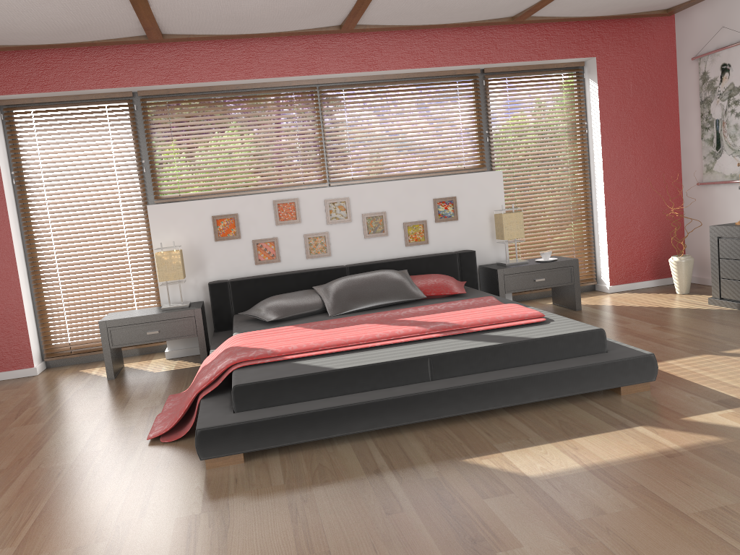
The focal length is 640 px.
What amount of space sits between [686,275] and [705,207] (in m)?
0.73

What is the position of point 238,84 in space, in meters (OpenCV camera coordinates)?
(-1.06, -1.56, 5.18)

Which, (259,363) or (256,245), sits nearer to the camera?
(259,363)

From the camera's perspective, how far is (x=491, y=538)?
1.96 meters

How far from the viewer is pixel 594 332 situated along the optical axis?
320cm

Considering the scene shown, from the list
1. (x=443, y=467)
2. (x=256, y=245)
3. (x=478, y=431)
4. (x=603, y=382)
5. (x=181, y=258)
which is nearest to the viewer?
(x=443, y=467)

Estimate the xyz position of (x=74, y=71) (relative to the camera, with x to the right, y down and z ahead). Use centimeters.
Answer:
(-221, -153, 478)

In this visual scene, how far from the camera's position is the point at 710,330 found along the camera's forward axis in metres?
4.16

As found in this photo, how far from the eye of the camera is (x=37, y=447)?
10.6ft

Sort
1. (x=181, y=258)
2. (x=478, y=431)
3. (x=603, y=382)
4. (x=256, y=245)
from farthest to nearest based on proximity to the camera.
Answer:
(x=256, y=245) → (x=181, y=258) → (x=603, y=382) → (x=478, y=431)

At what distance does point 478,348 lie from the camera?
3082 millimetres

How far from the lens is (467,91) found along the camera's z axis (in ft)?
18.3

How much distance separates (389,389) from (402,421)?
165 millimetres

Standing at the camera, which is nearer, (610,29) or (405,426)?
(405,426)

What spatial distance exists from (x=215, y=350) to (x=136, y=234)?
1788 mm

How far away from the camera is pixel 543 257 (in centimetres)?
525

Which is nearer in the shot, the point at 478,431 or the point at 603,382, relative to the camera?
the point at 478,431

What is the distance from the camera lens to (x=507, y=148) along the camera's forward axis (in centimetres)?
571

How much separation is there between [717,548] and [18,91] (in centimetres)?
507

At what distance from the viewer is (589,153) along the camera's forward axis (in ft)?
19.4

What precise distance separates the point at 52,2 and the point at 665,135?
5.00 meters

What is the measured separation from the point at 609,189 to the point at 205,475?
4.51 m

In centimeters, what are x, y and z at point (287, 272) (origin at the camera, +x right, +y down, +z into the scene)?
(-64, -4, 501)
